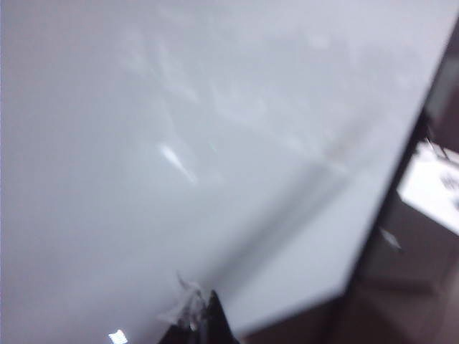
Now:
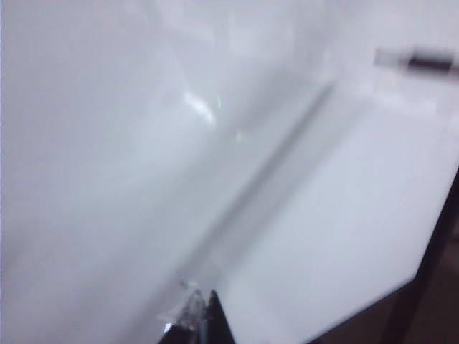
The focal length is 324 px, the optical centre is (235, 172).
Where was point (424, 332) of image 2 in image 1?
out of view
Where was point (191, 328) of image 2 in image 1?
on the gripper
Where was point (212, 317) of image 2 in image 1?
on the gripper
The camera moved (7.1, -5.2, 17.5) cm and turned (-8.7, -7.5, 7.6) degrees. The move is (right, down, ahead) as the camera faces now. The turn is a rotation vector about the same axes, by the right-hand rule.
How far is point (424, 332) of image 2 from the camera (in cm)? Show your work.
In image 1: out of view, so can't triangulate
Estimated depth ≈ 124.8 cm
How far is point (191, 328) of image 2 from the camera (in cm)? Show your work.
In image 1: it moves with the camera, so can't triangulate
Estimated depth ≈ 8.2 cm
